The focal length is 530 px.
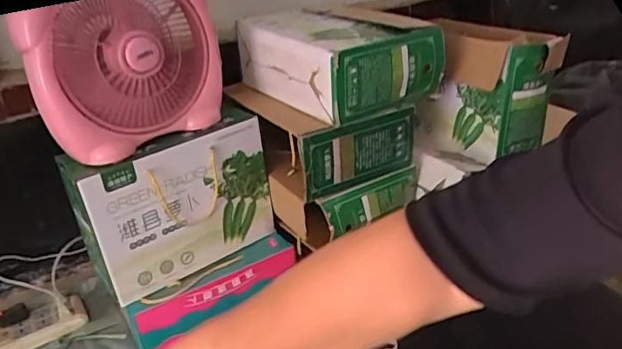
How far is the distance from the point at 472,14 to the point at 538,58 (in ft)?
0.880

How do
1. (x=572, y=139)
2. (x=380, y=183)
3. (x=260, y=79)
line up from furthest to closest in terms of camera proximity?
1. (x=260, y=79)
2. (x=380, y=183)
3. (x=572, y=139)

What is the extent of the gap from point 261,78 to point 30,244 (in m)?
0.627

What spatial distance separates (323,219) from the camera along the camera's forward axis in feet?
3.405

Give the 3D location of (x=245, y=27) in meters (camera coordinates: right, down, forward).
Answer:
(-0.136, -0.305, 1.097)

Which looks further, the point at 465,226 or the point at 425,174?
the point at 425,174

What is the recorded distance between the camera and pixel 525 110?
1104 mm

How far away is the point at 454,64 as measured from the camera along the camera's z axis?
1179 mm

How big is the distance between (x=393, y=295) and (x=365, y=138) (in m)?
0.697

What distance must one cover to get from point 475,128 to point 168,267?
2.297 feet

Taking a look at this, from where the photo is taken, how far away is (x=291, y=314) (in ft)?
1.071

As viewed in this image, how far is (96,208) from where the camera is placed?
0.893m

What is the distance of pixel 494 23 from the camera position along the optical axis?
1233 millimetres

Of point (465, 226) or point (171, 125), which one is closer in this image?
point (465, 226)

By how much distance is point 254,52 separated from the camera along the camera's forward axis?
110.3 cm

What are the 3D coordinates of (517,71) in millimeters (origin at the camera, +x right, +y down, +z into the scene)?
(407, -203, 1043)

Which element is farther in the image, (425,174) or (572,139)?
(425,174)

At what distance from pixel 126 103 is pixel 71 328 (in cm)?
52.4

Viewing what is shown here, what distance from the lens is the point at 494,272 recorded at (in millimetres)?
318

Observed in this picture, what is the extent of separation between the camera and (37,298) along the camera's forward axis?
1.167 meters

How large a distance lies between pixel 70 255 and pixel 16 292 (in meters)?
0.136

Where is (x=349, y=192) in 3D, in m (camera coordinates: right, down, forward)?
(0.076, 0.035, 1.046)

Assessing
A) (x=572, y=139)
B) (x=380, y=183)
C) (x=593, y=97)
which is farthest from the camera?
(x=593, y=97)
